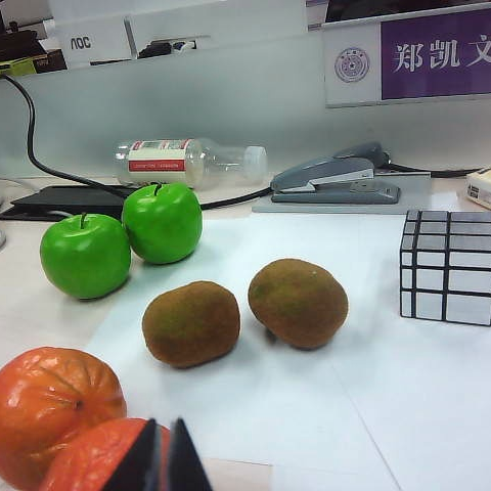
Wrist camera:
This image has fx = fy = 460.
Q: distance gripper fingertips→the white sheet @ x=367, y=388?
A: It measures 8.9 in.
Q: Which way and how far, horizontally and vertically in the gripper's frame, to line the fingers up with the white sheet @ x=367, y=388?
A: Move 4.1 in right and 5.7 in down.
